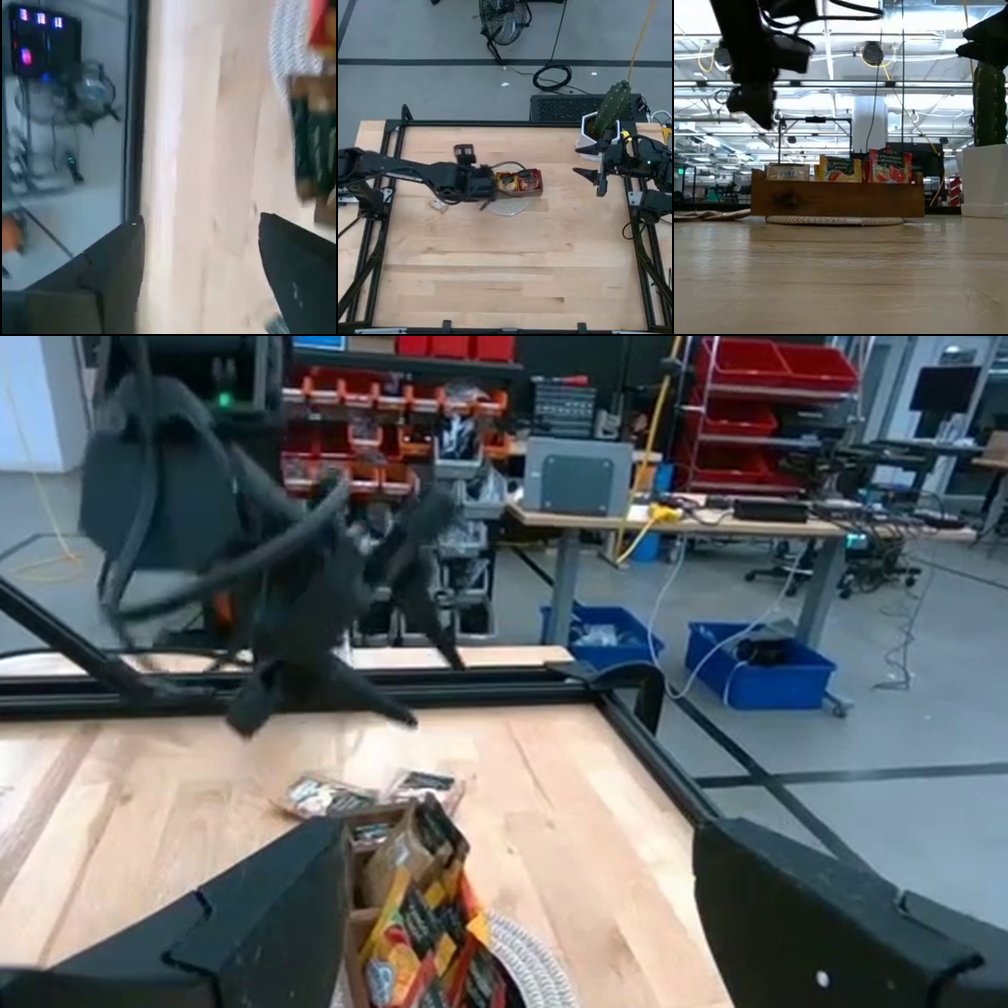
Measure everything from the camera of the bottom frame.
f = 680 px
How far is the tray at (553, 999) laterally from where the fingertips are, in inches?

Right: 1.8 in.

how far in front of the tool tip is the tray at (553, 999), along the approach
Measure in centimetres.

23.1 cm.

